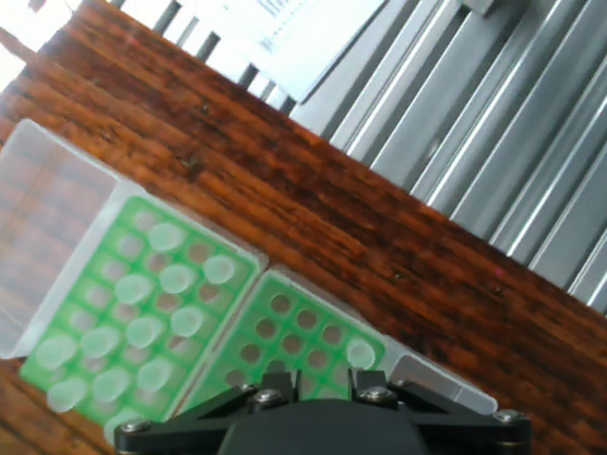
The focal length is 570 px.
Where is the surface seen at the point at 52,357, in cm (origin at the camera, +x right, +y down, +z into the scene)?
(-13.9, 7.2, 32.7)

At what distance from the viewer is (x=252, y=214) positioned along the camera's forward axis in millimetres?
465

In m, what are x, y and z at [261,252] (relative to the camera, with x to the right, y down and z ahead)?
(-0.034, 0.020, 0.465)

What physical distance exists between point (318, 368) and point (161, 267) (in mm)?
106

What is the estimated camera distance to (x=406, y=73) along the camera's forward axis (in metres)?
0.468

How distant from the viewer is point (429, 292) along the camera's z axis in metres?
0.465

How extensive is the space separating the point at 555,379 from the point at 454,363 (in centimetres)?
8.6

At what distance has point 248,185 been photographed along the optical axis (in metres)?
0.465

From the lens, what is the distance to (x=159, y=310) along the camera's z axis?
32.5 cm

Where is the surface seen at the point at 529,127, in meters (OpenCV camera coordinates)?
(0.189, -0.084, 0.469)

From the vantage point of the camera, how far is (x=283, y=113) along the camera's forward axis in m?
0.467

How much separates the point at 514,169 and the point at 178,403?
1.049 feet

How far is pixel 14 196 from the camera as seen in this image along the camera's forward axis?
0.393 metres

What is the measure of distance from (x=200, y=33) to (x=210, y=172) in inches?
4.43

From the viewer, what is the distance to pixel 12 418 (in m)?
0.463

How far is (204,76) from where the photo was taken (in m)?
0.464

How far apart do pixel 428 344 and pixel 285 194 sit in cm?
17.0

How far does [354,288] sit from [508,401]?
157 mm
